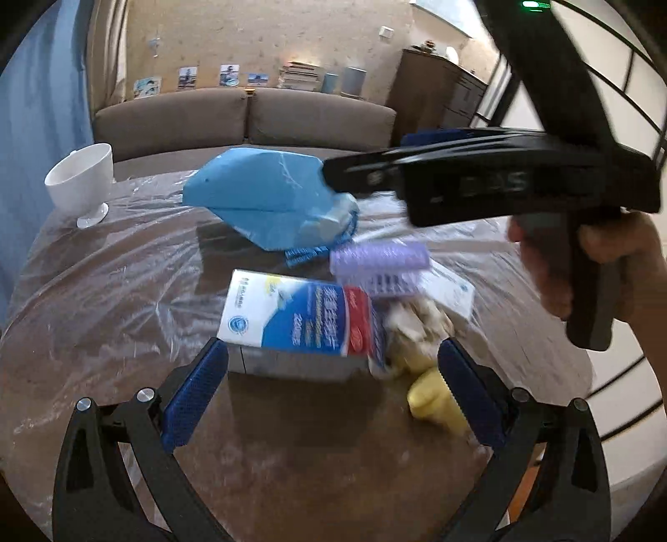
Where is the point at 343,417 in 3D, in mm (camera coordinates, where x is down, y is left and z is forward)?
(81, -7, 128)

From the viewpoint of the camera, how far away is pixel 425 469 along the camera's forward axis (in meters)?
0.112

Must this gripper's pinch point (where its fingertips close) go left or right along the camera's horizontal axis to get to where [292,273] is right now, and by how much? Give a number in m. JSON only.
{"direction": "left", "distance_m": 0.028}

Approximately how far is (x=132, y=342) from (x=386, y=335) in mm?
160

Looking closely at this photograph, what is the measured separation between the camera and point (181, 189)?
224mm

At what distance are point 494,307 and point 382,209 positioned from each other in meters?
0.159

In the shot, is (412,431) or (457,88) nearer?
(412,431)

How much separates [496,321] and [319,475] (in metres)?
0.201

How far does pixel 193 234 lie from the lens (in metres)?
0.188

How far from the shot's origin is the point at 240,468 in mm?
96

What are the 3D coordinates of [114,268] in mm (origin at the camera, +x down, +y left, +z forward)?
(-4, 168, 146)

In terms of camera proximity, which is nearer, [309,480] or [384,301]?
[309,480]

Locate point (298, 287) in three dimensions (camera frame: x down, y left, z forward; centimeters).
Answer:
(0.7, 1.7, 12.9)

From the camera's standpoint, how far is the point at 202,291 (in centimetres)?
15.8

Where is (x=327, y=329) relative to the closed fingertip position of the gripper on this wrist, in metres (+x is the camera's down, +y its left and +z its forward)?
(-0.009, 0.001, -0.014)

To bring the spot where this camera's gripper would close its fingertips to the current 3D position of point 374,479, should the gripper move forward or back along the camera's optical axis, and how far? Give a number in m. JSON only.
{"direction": "back", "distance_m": 0.025}

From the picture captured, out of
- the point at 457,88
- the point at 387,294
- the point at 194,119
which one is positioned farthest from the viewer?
the point at 457,88

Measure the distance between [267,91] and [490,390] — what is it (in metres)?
1.395

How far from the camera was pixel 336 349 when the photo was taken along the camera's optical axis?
11.2 centimetres

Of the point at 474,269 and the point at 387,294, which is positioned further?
the point at 474,269

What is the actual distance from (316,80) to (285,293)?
4.999 ft

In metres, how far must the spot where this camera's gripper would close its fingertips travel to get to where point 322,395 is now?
0.035

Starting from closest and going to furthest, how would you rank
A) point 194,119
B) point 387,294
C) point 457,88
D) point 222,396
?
point 222,396 < point 387,294 < point 194,119 < point 457,88

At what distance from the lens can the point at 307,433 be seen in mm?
118

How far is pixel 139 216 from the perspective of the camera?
18.6 cm

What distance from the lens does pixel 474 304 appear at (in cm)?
21.1

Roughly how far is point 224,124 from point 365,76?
934mm
